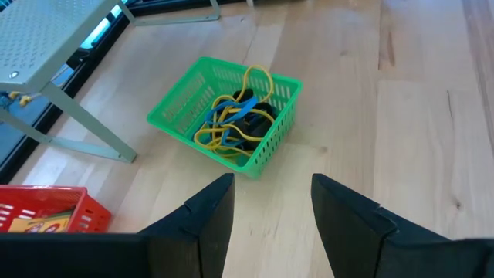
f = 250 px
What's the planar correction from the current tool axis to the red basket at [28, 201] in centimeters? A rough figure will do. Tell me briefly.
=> Approximately 29 cm to the left and 12 cm down.
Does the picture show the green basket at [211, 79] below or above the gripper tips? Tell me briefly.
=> The green basket at [211, 79] appears above the gripper tips in the picture.
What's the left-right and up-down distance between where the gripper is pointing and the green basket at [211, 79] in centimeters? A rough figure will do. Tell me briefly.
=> That's 6 cm to the left and 2 cm up.
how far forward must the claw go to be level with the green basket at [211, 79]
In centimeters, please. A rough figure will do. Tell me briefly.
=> Roughly 26 cm.
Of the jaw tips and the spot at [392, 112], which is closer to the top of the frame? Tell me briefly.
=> The spot at [392, 112] is closer to the top edge than the jaw tips.
